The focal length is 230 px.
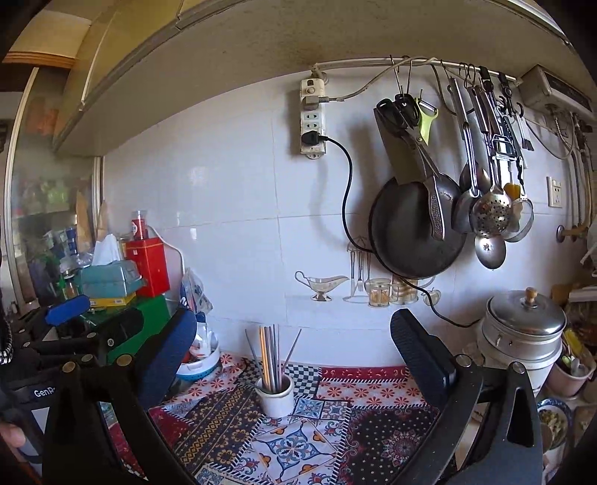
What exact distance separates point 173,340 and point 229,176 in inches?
22.17

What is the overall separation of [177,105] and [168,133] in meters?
0.112

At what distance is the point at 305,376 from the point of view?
603 mm

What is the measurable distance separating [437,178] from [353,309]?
36.3 cm

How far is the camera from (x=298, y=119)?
0.507 m

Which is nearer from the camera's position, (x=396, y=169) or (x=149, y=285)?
(x=396, y=169)

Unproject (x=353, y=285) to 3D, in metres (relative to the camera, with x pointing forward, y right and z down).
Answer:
(0.540, 0.150, 0.094)

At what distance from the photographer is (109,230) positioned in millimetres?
812

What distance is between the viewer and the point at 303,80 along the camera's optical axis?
0.442 meters

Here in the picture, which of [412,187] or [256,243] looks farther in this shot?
[256,243]

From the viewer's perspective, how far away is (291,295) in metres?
0.593

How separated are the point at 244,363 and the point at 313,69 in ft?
2.755

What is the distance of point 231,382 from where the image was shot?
57.7 centimetres

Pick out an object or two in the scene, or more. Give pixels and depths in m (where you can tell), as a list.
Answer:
- rail [373, 62]: 0.363 m
- cup [275, 397]: 0.431 m
- metal pot [522, 332]
- dark pan [416, 228]: 0.405 m

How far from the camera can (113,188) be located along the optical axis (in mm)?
766

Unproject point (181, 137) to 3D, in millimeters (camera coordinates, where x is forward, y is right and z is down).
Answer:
(615, -352, -346)

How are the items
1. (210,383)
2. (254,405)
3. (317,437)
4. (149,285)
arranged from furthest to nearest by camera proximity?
(149,285)
(210,383)
(254,405)
(317,437)

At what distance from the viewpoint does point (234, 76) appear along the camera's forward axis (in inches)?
18.25
